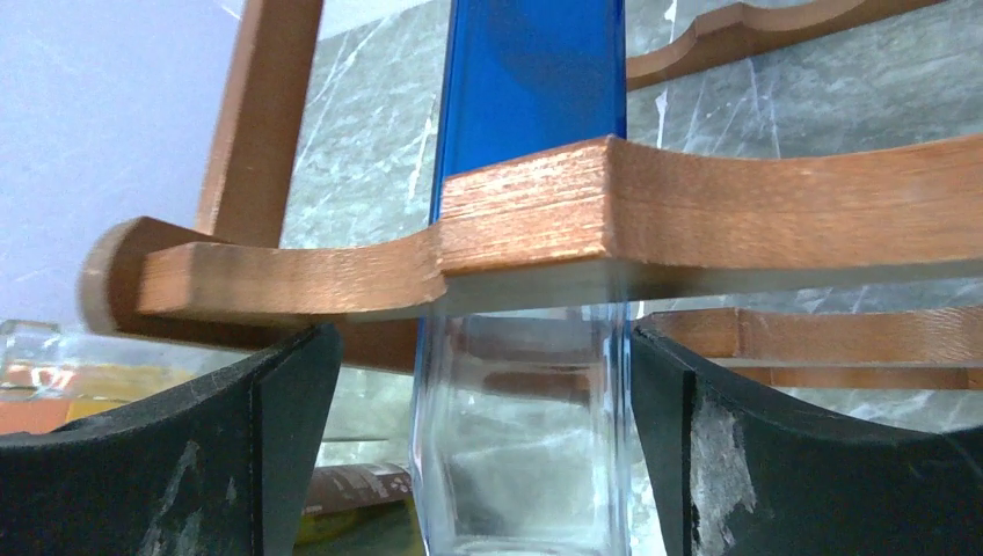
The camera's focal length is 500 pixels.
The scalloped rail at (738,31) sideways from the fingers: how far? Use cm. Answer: right: 14.9 centimetres
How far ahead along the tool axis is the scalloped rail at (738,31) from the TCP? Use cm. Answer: approx. 22.7 centimetres
